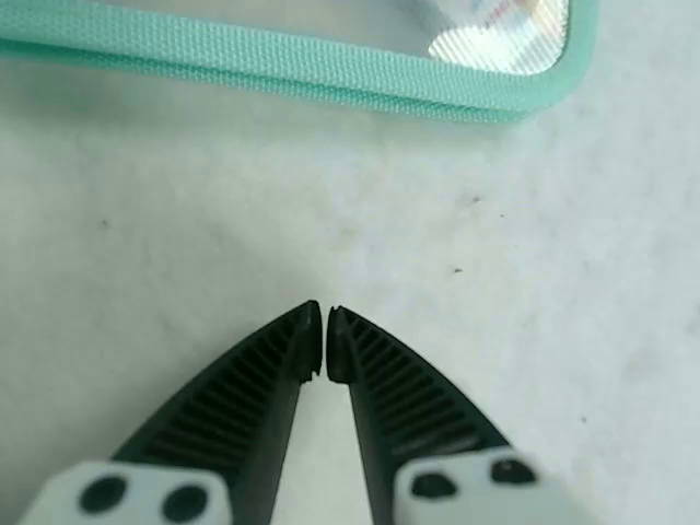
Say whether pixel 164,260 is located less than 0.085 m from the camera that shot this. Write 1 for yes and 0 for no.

0

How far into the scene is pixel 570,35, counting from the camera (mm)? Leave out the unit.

159

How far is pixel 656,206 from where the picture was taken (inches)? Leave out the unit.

6.5

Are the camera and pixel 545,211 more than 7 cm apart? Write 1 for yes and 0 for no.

1

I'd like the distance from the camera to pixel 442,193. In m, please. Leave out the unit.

0.161

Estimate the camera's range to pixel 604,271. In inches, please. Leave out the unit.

6.4

